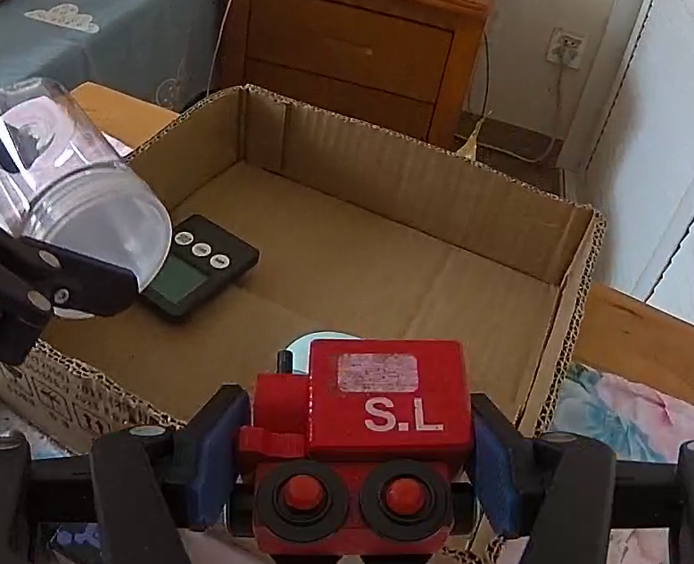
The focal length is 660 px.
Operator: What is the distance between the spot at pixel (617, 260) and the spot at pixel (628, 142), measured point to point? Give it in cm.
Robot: 27.0 cm
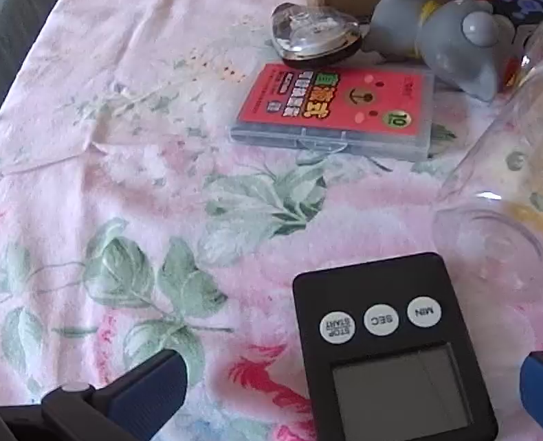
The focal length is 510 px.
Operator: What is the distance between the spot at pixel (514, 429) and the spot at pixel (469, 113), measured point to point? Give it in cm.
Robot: 14.5 cm
